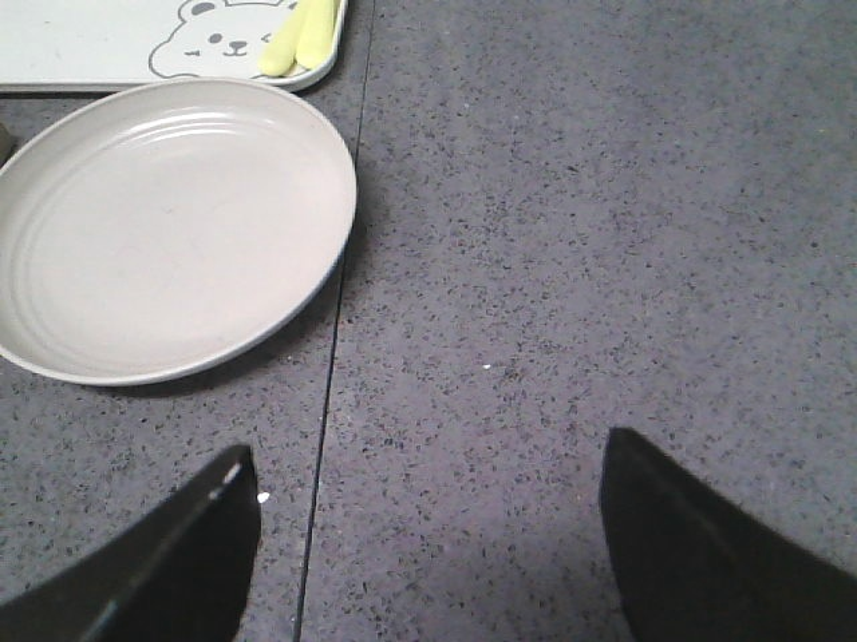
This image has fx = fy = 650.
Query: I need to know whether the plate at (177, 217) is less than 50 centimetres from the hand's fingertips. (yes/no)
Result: yes
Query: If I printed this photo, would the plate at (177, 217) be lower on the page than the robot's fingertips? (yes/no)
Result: no
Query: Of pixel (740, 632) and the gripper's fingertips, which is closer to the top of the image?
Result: the gripper's fingertips
